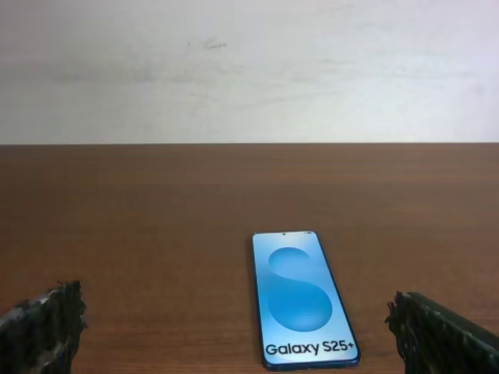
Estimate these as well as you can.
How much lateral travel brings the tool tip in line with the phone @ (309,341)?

2.1 inches right

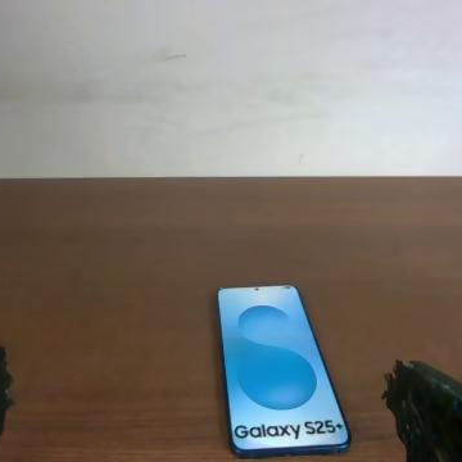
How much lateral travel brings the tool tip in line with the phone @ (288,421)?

2.1 inches right

